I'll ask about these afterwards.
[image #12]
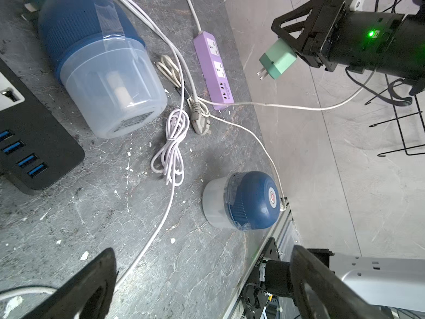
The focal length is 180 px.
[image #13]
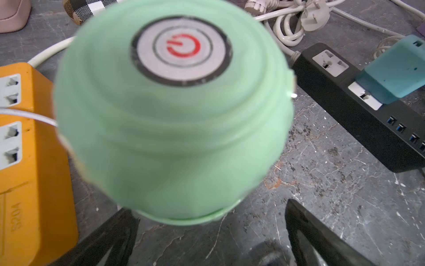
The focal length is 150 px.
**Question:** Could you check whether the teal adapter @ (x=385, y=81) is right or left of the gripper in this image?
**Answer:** Right

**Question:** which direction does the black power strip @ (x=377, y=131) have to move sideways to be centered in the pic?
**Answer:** Left

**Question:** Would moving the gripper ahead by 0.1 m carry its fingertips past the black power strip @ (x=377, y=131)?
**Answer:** Yes

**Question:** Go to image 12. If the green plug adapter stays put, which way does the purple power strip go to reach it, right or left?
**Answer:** Right

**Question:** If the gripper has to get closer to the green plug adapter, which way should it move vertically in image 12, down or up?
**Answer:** Up

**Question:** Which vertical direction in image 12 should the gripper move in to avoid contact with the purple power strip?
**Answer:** Down

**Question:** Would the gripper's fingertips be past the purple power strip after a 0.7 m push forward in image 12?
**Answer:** Yes

